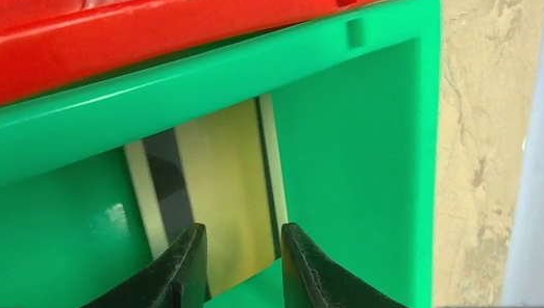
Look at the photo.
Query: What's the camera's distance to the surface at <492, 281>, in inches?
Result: 15.9 in
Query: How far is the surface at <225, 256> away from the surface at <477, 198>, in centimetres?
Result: 23.5 cm
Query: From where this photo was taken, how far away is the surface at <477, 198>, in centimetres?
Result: 34.6 cm
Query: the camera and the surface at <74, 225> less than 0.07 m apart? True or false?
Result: false
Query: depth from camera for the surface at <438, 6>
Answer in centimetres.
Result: 12.5 cm
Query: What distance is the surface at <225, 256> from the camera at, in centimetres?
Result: 18.8 cm
